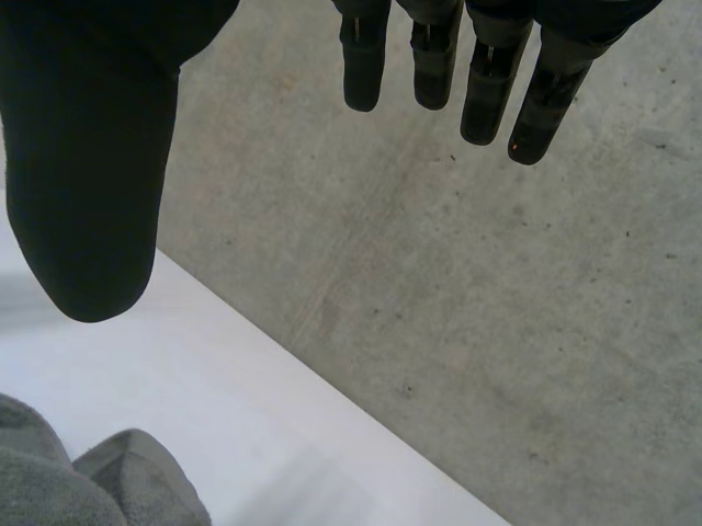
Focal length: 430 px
Please identify which of the spot at pixel (x=483, y=178) and the spot at pixel (x=259, y=207) is nearest the camera. Answer: The spot at pixel (x=483, y=178).
I want to know how far the spot at pixel (x=318, y=174) is from the spot at pixel (x=305, y=465). (in cm) Answer: 45.9 centimeters.
Less than 20 centimeters between the lens and the spot at pixel (x=305, y=465)? Answer: No.
How far does the spot at pixel (x=428, y=125) lie from the point of view of this shot? (in cm) Answer: 68.3 centimeters.
